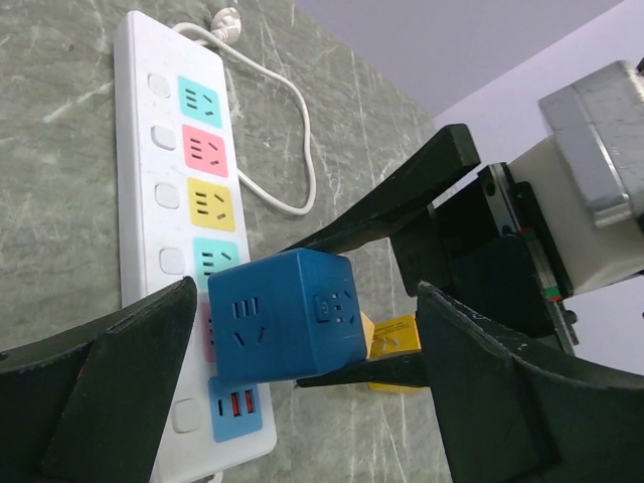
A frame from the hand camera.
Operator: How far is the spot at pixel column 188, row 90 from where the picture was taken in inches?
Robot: 11.1 inches
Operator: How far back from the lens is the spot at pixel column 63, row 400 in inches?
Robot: 2.9 inches
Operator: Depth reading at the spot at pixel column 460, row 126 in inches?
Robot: 6.4 inches
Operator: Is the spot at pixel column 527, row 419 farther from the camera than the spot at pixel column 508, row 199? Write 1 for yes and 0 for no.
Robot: 0
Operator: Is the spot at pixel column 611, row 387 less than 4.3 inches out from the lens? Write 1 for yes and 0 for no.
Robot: 1
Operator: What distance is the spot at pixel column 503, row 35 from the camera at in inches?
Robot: 29.6 inches
